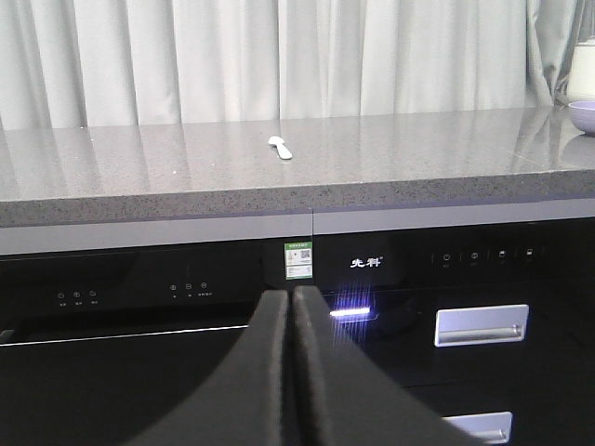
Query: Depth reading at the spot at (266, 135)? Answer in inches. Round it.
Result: 42
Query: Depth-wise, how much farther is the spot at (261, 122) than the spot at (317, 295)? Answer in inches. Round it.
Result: 45
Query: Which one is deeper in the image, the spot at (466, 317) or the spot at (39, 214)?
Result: spot at (466, 317)
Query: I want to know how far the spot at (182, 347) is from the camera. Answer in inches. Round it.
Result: 31
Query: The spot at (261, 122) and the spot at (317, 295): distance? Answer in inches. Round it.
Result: 46
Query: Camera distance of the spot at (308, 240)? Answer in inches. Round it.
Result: 29
